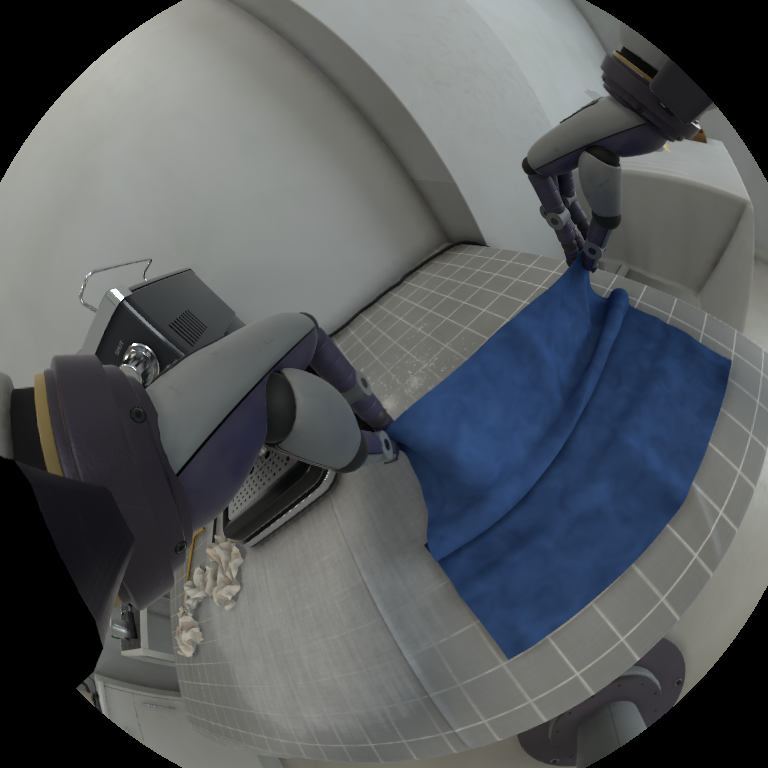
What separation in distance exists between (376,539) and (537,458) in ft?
0.50

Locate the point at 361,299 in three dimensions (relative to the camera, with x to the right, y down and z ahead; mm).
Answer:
(-45, -170, 506)

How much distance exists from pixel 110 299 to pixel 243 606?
1.249 ft

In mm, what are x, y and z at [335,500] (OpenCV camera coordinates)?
(-53, 127, 262)

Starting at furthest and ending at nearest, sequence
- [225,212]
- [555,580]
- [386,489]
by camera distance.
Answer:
[225,212] > [386,489] > [555,580]

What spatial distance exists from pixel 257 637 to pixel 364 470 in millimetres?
268

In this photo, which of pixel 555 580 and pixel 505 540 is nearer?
pixel 555 580

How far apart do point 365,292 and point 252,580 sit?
0.53m

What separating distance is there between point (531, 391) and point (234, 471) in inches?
7.68

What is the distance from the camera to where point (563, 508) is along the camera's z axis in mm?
133

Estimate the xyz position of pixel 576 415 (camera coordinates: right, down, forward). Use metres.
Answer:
(0.142, 0.023, 0.156)

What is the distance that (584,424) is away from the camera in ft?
0.52

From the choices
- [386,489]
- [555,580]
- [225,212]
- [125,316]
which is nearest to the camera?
[555,580]

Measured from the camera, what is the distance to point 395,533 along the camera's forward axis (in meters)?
0.20

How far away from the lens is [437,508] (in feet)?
0.57

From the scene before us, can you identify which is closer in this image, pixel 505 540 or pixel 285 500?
pixel 505 540

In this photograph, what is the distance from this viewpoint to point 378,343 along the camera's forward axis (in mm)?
400

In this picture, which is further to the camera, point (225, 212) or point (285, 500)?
point (225, 212)

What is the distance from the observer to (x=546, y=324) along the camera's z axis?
177 mm

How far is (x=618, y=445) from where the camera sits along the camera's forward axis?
0.420 ft

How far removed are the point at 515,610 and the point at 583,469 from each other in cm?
10.9

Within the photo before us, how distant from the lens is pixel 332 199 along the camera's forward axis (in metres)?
0.39

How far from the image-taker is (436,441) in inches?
6.25
